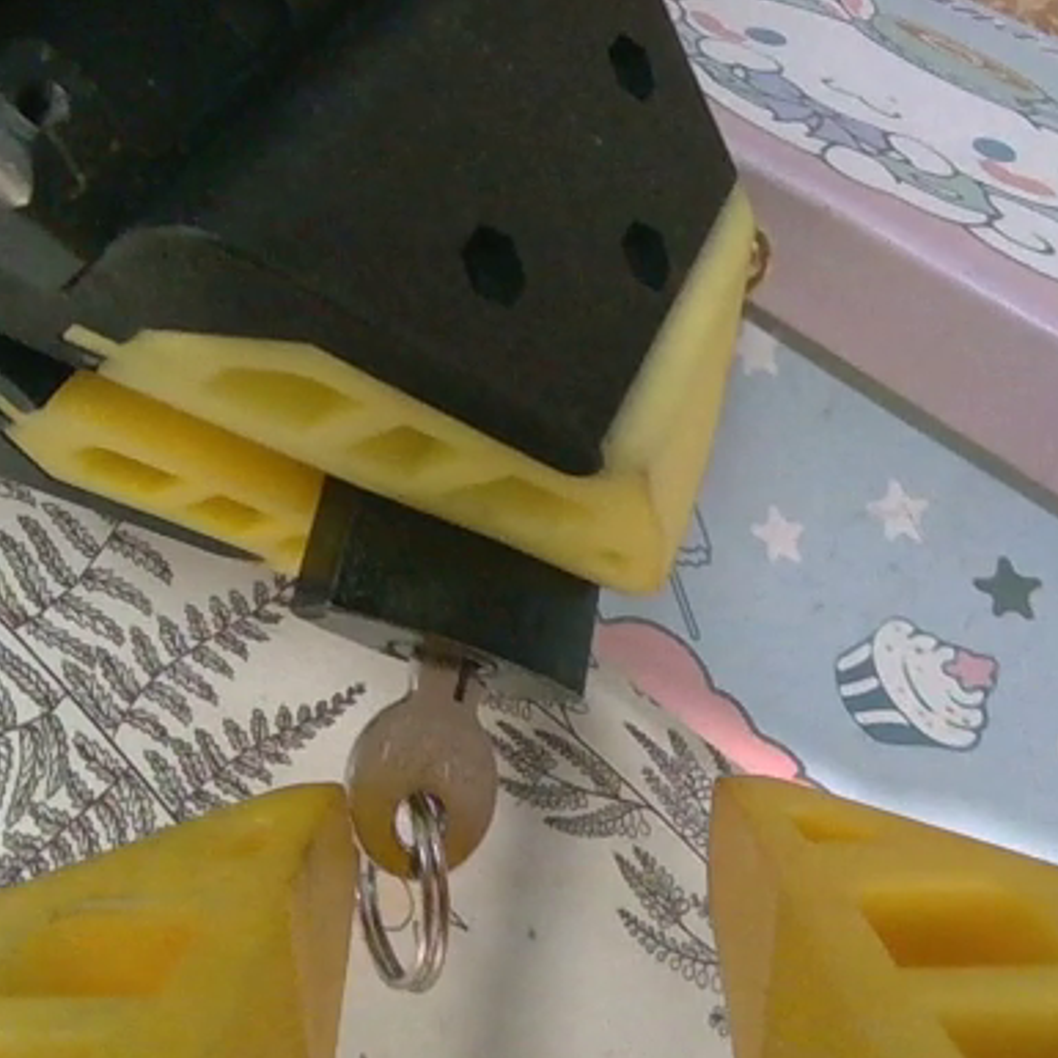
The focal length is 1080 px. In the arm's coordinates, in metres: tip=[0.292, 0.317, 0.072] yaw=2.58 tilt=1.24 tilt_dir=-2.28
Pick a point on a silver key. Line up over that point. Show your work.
Silver key: at (424, 781)
Spot straight below the gripper: (491, 876)
Gap right in the picture: about -0.008 m
Gap up in the picture: about 0.005 m
Picture right, in the arm's axes = (cos(yaw), sin(yaw)) = (cos(2.58), sin(2.58)) = (-0.846, 0.533)
Picture up, in the arm's axes = (-sin(yaw), cos(yaw)) = (-0.533, -0.846)
Move = gap right * picture right + gap up * picture up = -0.008 * (-0.846, 0.533) + 0.005 * (-0.533, -0.846) = (0.004, -0.008) m
Target = tip + move = (0.292, 0.317) + (0.004, -0.008) = (0.296, 0.309) m
Distance to move = sqrt(0.004^2 + (-0.008)^2) = 0.009 m
Lined up already (within 0.02 m)? 0.009 < 0.02, so yes
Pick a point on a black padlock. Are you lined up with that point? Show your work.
Black padlock: at (449, 594)
Spot straight below the gripper: (491, 876)
Gap right in the picture: about -0.010 m
Gap up in the picture: about 0.018 m
Picture right, in the arm's axes = (cos(yaw), sin(yaw)) = (cos(2.58), sin(2.58)) = (-0.846, 0.533)
Picture up, in the arm's axes = (-sin(yaw), cos(yaw)) = (-0.533, -0.846)
Move = gap right * picture right + gap up * picture up = -0.010 * (-0.846, 0.533) + 0.018 * (-0.533, -0.846) = (-0.001, -0.021) m
Target = tip + move = (0.292, 0.317) + (-0.001, -0.021) = (0.291, 0.296) m
Distance to move = sqrt((-0.001)^2 + (-0.021)^2) = 0.021 m
Lined up (within 0.02 m)? 0.021 >= 0.02, so no
